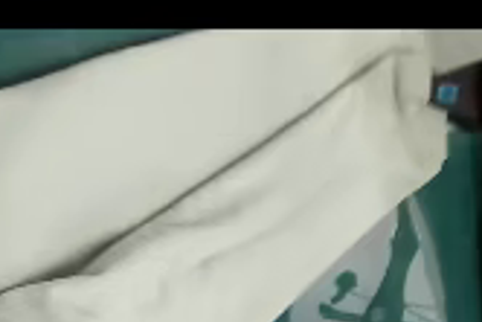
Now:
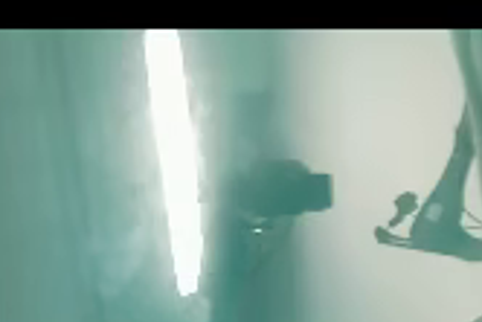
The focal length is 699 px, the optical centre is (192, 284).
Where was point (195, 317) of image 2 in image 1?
out of view
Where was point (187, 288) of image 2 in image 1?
out of view
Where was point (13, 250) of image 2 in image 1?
out of view
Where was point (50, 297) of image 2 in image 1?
out of view
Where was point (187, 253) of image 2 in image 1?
out of view
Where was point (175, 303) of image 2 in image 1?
out of view
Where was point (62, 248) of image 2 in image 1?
out of view
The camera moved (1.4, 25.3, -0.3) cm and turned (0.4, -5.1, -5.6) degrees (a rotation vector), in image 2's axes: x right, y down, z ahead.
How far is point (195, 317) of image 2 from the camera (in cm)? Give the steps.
Match in image 1: out of view, so can't triangulate
Estimated depth ≈ 43.8 cm
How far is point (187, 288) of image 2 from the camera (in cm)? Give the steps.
Match in image 1: out of view, so can't triangulate
Estimated depth ≈ 43.0 cm
